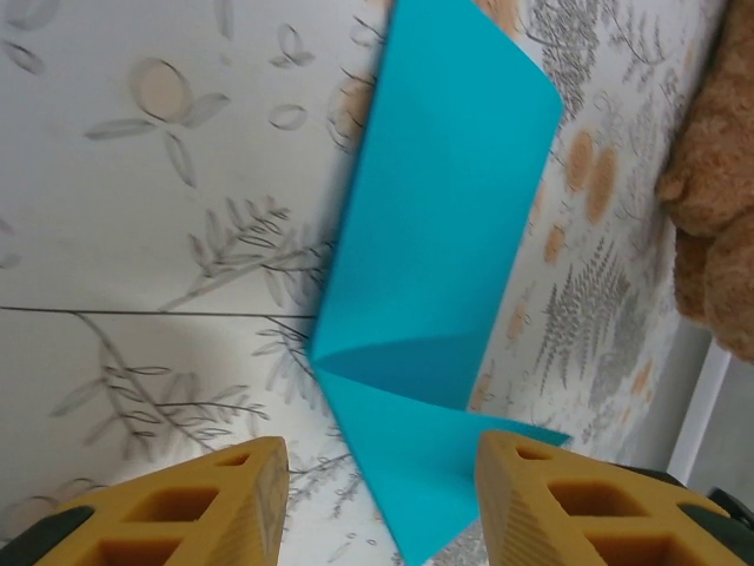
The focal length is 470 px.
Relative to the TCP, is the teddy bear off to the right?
yes
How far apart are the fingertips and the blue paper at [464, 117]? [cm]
10 cm
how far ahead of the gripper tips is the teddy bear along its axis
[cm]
23 cm
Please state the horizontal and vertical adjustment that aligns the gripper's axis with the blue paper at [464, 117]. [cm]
2 cm right and 6 cm up
